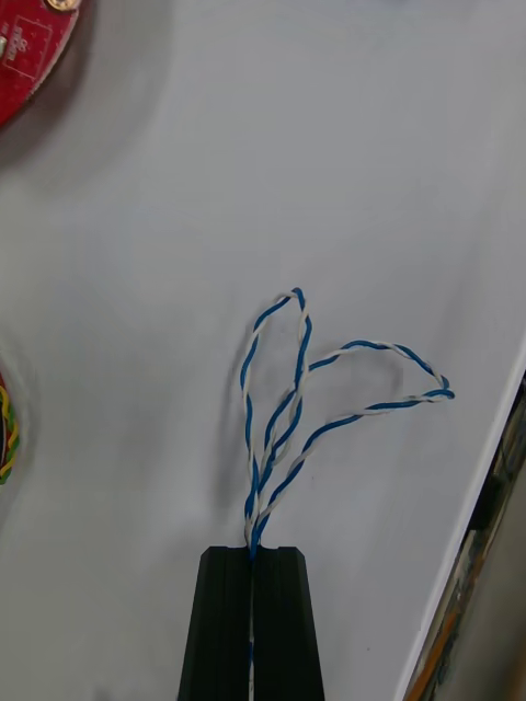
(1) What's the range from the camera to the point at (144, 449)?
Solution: 11.4 centimeters
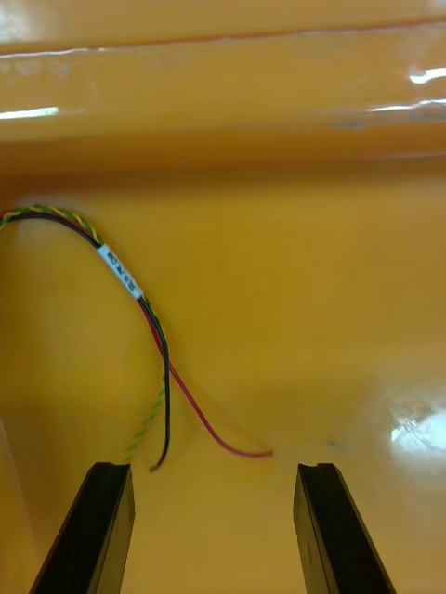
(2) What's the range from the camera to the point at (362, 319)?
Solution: 15.1 centimeters
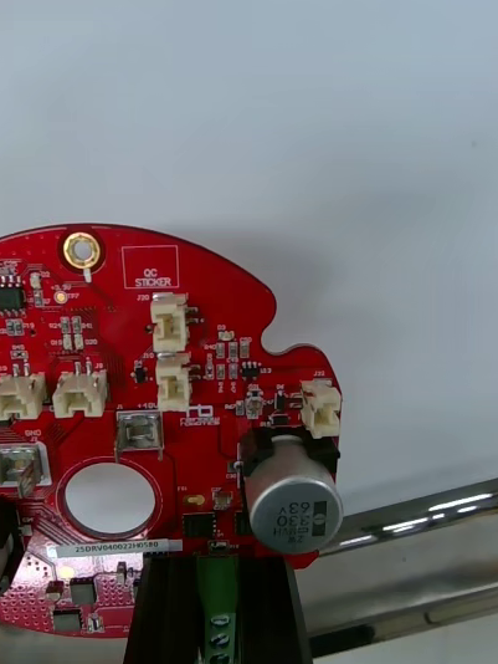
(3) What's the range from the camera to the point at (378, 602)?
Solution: 14.9 centimeters
